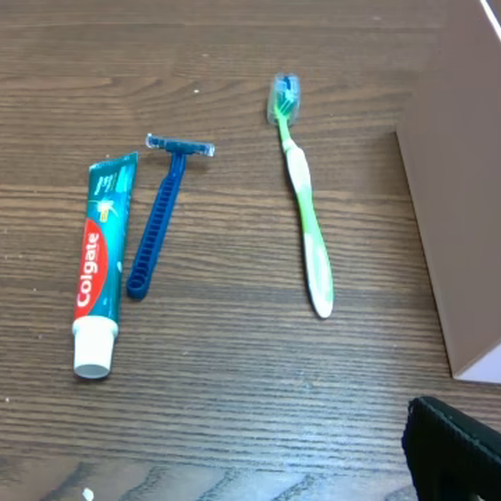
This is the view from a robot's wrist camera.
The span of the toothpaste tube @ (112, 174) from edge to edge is 2 centimeters.
